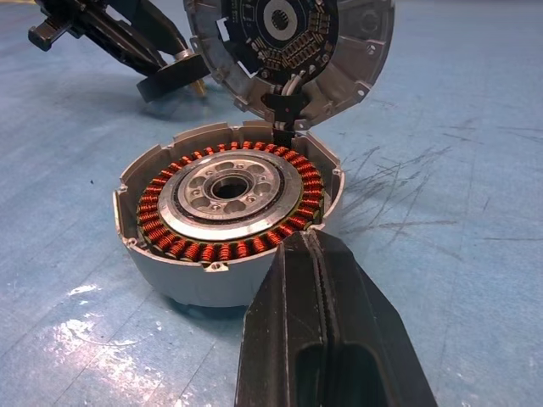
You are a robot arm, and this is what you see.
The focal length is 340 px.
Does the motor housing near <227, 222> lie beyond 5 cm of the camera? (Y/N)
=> Y.
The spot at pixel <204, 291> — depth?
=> Roughly 11.9 cm from the viewpoint.
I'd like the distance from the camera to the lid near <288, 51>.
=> Its depth is about 14.9 cm.
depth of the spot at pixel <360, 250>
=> Roughly 15.2 cm from the viewpoint.
